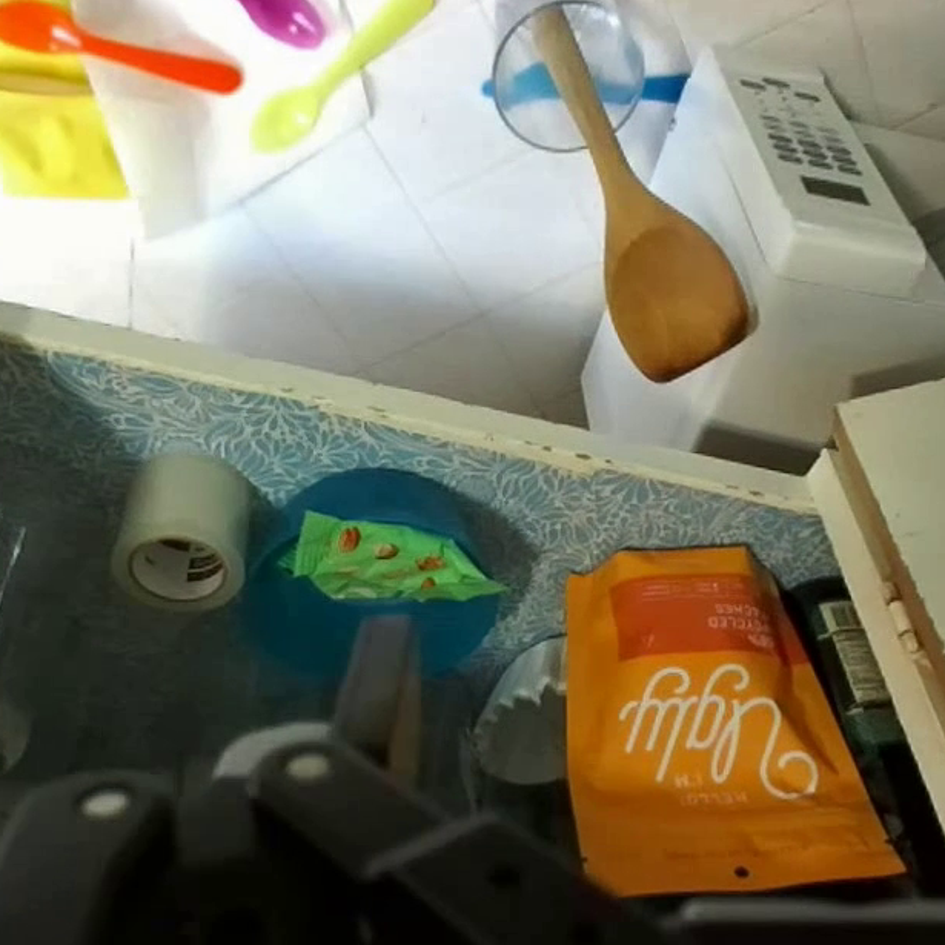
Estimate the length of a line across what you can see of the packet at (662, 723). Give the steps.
True size ≈ 12.6 cm
Opposite edges: (567, 733), (827, 706)
Size in pixels = √((827 − 567)² + (733 − 706)²) = 261 px
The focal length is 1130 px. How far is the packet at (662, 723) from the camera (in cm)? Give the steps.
Distance from the camera = focal length × true size ÷ size in pixels = 1130 × 12.6 ÷ 261 = 54.6 cm
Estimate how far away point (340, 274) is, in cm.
86.7
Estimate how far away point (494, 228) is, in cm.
84.9
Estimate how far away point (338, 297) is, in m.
0.881
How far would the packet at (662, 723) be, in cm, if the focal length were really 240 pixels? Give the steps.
Distance from the camera = focal length × true size ÷ size in pixels = 240 × 12.6 ÷ 261 = 11.6 cm
